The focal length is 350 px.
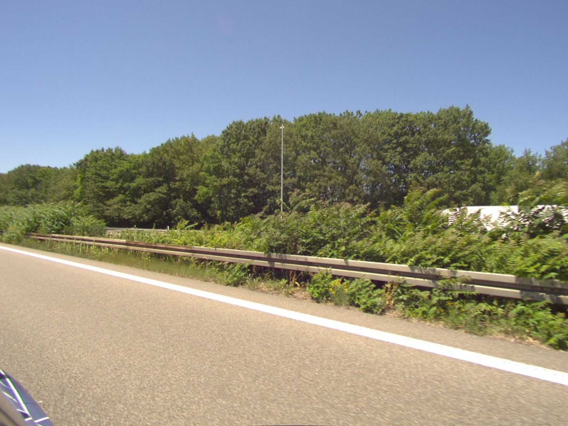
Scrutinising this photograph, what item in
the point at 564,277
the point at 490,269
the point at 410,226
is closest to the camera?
the point at 564,277

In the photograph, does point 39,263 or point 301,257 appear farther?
point 39,263

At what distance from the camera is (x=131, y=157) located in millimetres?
79495

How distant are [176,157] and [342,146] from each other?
33369 millimetres

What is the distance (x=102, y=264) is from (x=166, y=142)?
6646cm

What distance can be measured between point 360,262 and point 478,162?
62035 millimetres

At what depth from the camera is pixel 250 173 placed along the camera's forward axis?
201ft

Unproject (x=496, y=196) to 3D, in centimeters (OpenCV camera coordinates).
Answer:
(4175, -316, 6854)

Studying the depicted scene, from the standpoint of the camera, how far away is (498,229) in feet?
18.9

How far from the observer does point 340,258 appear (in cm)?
679

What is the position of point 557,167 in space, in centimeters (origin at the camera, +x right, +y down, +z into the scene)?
(4762, -774, 6031)

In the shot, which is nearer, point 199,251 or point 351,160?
point 199,251

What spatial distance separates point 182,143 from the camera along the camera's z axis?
236 feet

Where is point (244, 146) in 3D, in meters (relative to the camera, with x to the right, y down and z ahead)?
(-6.91, -11.30, 62.32)

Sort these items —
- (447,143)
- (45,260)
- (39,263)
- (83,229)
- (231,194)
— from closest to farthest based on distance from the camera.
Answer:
(39,263)
(45,260)
(83,229)
(447,143)
(231,194)

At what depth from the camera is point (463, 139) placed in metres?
56.9

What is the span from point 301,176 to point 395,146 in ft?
53.9

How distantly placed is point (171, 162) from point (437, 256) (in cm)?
7206

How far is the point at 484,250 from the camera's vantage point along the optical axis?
500cm

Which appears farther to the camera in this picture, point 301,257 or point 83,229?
point 83,229

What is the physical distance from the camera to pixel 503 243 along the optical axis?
5572mm

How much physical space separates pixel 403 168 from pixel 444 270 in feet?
190

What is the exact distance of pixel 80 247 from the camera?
15.1 metres
